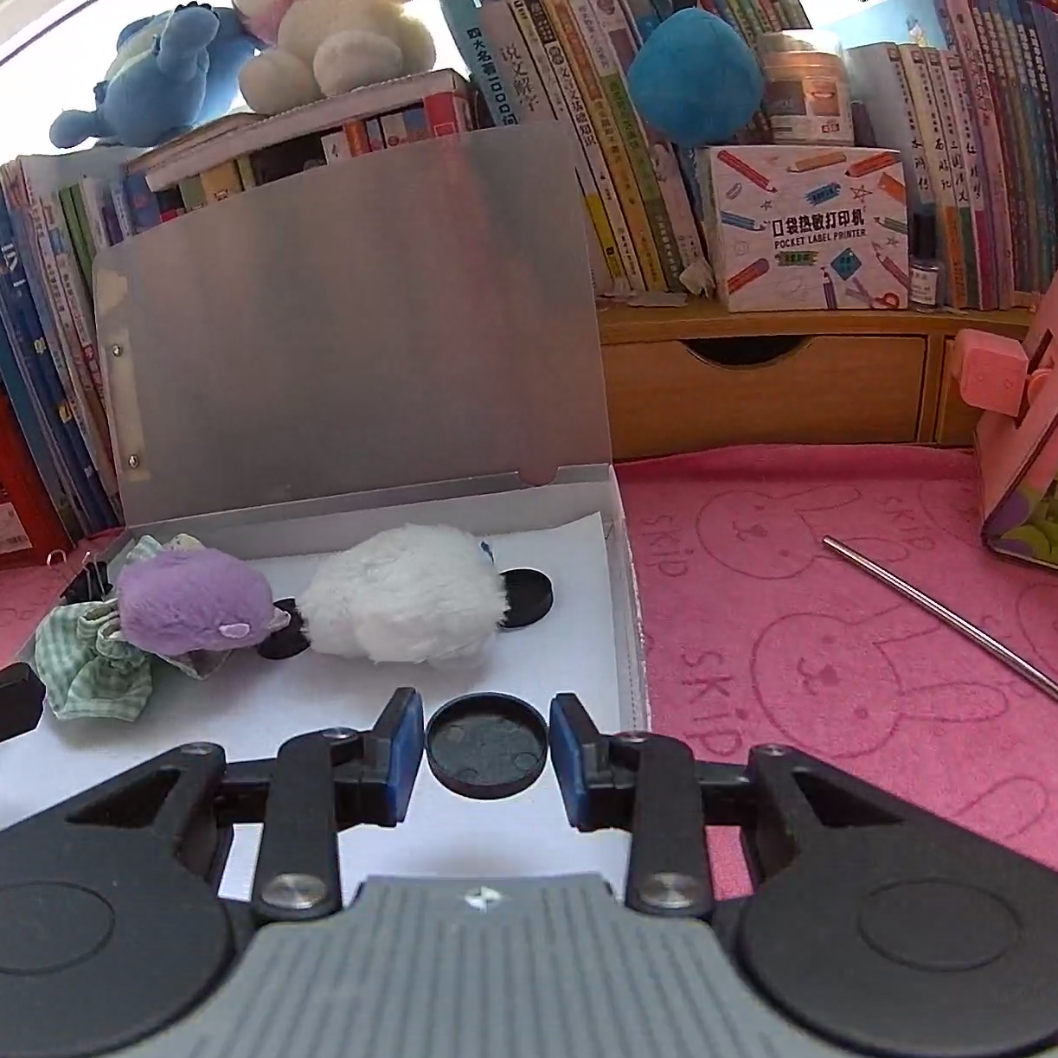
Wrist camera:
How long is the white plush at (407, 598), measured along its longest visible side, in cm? That's around 8.6 cm.
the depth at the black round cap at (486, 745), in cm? 14.7 cm or so.
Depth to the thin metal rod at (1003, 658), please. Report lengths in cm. The camera is 20.0 cm from the thin metal rod at (1003, 658).
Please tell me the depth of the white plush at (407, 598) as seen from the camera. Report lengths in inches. It's roughly 9.5 in from the lens.
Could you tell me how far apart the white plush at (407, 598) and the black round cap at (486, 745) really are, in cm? Roughly 10.4 cm.
